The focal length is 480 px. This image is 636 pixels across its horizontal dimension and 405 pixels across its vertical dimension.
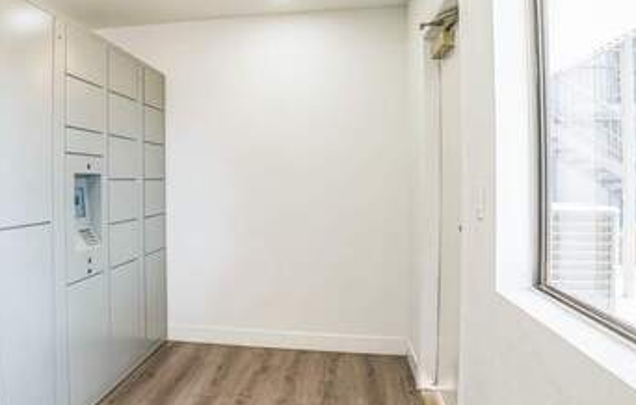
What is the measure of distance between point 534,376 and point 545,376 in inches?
2.9

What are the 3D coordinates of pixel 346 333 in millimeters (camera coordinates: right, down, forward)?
(171, 997, 3922)

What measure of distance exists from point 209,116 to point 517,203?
2.68 m

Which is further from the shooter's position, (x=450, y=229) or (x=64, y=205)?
(x=450, y=229)

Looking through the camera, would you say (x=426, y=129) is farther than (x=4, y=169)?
Yes

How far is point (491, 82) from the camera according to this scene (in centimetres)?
178

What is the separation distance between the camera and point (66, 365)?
7.75ft

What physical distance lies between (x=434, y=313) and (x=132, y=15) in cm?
304

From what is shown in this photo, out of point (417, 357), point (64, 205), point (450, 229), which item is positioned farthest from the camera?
point (417, 357)

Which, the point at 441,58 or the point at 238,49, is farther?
the point at 238,49

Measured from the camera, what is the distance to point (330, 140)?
385cm

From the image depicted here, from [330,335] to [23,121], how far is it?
2.77 metres

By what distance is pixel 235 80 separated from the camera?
383cm

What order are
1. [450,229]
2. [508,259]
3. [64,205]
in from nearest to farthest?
[508,259] → [64,205] → [450,229]

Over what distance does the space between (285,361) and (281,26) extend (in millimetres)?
2562

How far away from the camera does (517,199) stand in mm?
1768

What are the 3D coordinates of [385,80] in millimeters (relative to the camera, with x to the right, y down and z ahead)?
(469, -929, 3797)

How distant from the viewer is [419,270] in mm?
3406

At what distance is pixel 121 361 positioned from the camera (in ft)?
9.89

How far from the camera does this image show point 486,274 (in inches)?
75.9

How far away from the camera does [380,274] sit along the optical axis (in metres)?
3.90

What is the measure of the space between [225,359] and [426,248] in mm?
1649

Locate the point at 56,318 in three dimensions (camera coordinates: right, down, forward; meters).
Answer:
(-1.32, 0.59, 2.27)
